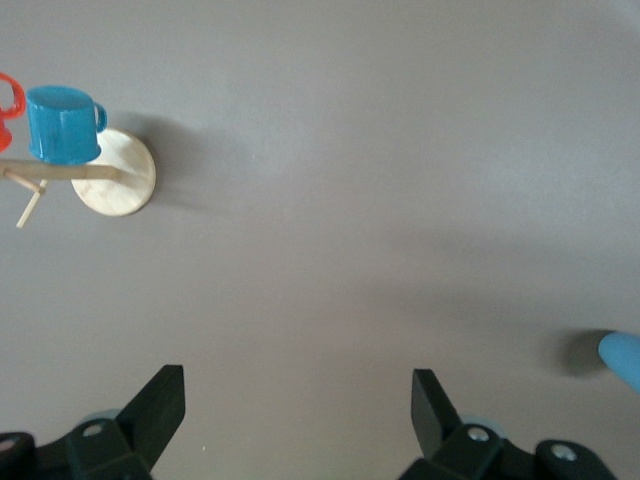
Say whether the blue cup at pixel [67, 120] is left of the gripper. Yes
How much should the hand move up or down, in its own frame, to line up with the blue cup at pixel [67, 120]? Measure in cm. It's 17.8 cm up.
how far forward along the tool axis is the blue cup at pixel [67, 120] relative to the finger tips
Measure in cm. Looks like 28.7 cm.
